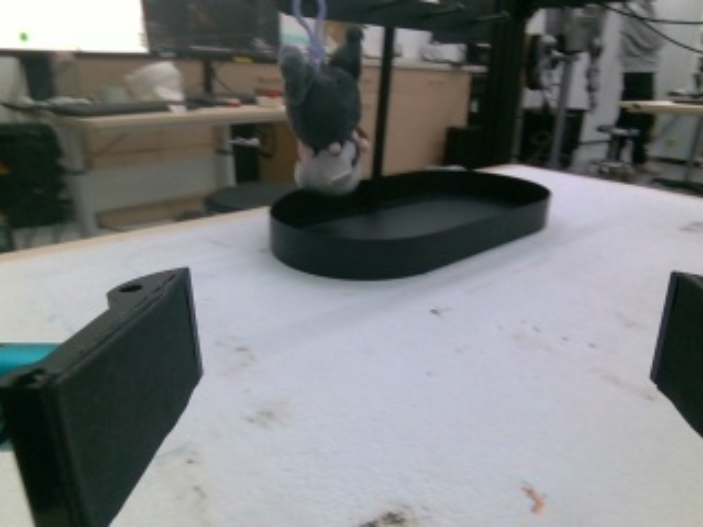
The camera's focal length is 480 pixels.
Question: How long would a straight line from the spot at pixel (330, 383) to the spot at pixel (506, 66) be (feet)? Digits only.
Answer: 5.0

Question: What is the distance between the camera and the spot at pixel (464, 128) (feet)? Digits only.
Answer: 10.4

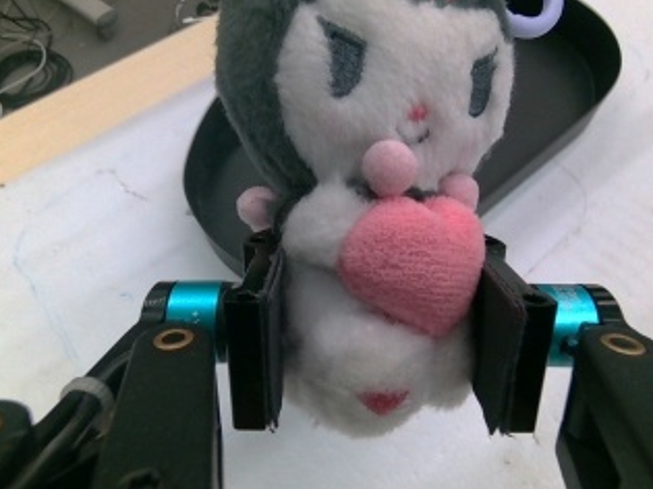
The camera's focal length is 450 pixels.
Question: How long would a straight line from the spot at pixel (166, 71) to the spot at pixel (600, 135) be (feet)? Digits only.
Answer: 1.0

Question: What is the distance between the camera and the spot at pixel (600, 135) (feet)? Digits only.
Answer: 0.9

